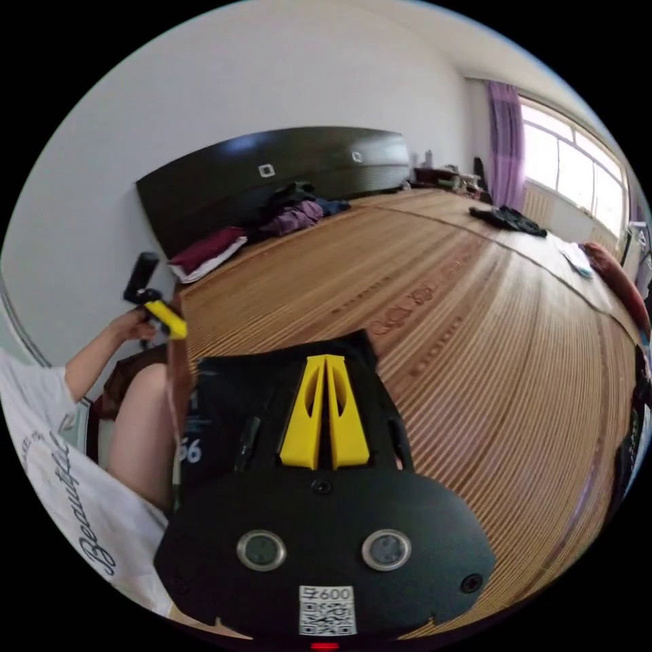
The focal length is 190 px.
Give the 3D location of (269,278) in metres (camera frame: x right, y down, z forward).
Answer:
(-0.178, -0.185, 0.597)

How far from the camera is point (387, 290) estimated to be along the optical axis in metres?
0.461

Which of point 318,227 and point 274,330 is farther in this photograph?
point 318,227

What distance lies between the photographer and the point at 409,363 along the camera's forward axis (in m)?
0.322

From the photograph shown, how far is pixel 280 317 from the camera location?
46.1 cm

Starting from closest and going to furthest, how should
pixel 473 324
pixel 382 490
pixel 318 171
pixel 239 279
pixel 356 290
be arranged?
pixel 382 490, pixel 473 324, pixel 356 290, pixel 239 279, pixel 318 171

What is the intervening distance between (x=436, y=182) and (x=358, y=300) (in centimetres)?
234.6

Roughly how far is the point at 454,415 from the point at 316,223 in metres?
0.985

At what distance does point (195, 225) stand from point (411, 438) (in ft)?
4.803

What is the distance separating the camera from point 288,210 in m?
0.869

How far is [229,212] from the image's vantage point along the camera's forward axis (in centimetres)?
103.0

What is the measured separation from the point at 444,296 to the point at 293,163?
4.606 ft

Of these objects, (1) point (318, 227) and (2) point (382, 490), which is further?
(1) point (318, 227)

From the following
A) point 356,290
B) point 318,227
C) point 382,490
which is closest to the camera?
point 382,490

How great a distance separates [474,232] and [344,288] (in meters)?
0.727

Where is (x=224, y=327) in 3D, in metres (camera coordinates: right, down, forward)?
(-0.268, -0.019, 0.473)

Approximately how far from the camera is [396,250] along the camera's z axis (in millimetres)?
589

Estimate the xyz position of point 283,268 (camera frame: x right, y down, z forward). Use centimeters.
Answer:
(-13.9, -22.5, 62.3)

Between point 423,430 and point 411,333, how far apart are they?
19.1 centimetres

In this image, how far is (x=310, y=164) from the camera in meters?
1.110

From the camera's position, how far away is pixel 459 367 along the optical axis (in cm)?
29.2

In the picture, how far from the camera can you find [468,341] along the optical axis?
32.0 cm

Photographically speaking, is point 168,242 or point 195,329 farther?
point 168,242
